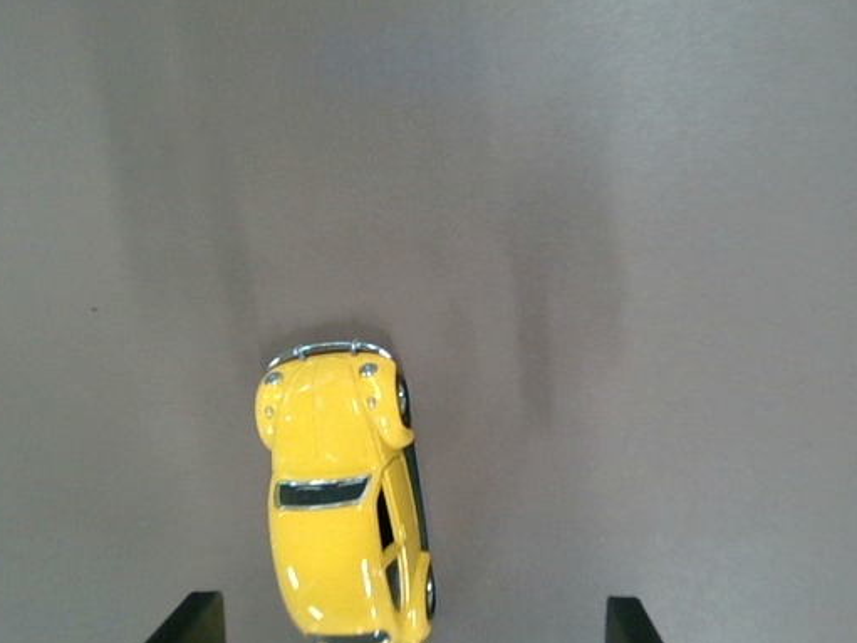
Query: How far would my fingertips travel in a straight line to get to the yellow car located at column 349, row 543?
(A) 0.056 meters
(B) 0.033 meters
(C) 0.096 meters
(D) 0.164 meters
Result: B
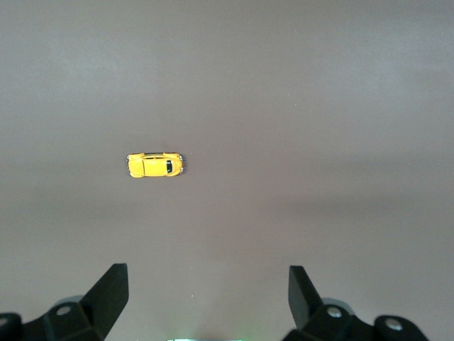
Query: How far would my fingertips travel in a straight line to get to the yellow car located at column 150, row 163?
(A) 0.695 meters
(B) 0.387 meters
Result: B
